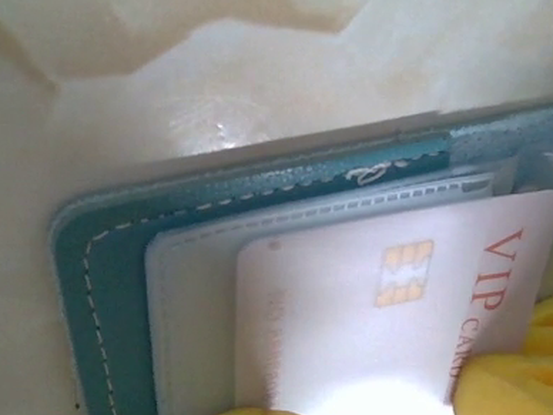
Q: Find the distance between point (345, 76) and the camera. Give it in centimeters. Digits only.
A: 7.4
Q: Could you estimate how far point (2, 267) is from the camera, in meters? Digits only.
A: 0.064
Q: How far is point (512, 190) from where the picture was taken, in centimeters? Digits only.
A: 9.4
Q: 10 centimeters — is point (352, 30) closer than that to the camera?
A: Yes
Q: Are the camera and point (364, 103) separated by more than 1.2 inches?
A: Yes
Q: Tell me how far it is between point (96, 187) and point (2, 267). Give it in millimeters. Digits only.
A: 14
